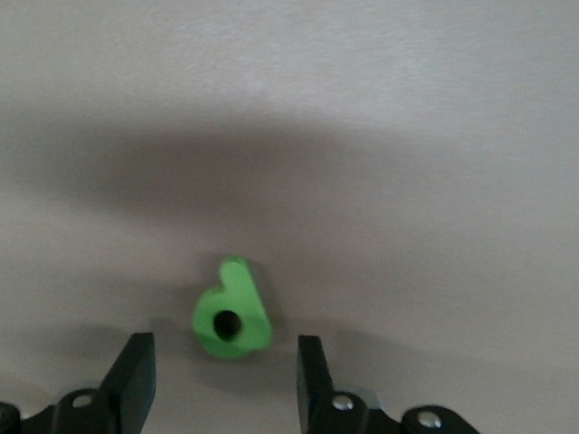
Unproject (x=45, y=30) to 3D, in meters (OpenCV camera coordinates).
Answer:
(-0.079, -0.060, 0.146)

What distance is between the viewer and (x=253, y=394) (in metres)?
0.18

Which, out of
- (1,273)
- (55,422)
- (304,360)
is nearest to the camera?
(55,422)

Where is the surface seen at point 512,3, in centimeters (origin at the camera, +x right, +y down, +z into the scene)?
(7.0, -6.7, 15.0)

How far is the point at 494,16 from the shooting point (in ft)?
0.49

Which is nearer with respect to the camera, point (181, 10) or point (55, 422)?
point (55, 422)

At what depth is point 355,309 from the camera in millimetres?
170

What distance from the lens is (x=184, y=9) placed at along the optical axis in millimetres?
146

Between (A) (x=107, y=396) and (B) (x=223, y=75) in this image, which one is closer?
(A) (x=107, y=396)

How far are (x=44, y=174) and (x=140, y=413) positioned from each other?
0.273 ft

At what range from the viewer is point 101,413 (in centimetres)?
11.0

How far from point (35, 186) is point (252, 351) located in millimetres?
94

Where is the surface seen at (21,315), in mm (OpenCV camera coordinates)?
(-96, 35, 167)

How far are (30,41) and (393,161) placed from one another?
0.409 feet

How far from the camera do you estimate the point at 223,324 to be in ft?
0.56

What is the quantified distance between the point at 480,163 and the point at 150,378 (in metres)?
0.13

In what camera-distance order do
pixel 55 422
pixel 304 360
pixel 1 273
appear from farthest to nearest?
pixel 1 273 > pixel 304 360 > pixel 55 422

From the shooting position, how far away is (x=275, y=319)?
0.559ft

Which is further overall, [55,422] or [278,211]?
[278,211]

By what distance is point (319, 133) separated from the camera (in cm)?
15.7

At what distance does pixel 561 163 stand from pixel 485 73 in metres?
0.04

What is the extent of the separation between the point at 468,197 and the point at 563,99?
4.3 centimetres

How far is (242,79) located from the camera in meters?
0.15
